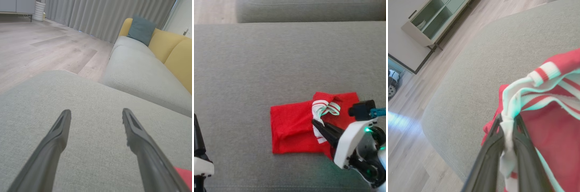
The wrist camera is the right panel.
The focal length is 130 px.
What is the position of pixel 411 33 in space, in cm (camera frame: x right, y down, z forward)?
(-101.7, -89.8, 211.9)

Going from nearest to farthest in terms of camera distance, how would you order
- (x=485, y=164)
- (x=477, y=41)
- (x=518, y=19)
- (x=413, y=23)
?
(x=485, y=164) → (x=518, y=19) → (x=477, y=41) → (x=413, y=23)

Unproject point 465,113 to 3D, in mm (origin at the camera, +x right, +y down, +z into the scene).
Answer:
(-43, 43, 318)

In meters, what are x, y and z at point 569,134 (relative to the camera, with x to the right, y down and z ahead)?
(0.094, 0.042, 0.130)

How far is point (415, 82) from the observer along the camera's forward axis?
7.416ft

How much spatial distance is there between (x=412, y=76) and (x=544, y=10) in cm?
265.1

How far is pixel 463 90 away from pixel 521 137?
311 millimetres

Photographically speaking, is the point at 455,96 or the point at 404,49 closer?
the point at 455,96

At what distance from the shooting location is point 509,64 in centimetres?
29.4

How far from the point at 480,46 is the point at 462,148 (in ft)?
1.106

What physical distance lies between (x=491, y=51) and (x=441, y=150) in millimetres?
292

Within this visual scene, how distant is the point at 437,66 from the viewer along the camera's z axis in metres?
2.035

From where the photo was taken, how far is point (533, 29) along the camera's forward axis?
1.028 ft

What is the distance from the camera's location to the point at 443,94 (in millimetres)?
454

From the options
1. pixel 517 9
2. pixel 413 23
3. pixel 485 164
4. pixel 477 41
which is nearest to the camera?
pixel 485 164

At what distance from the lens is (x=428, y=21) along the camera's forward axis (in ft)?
7.062

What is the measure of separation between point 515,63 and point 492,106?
0.106m

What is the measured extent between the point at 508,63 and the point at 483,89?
0.083m

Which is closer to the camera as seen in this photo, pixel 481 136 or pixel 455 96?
pixel 481 136

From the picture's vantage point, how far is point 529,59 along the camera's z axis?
25.7 cm

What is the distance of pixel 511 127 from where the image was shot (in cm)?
8.4

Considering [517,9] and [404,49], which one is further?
[404,49]

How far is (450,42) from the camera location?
2227 millimetres
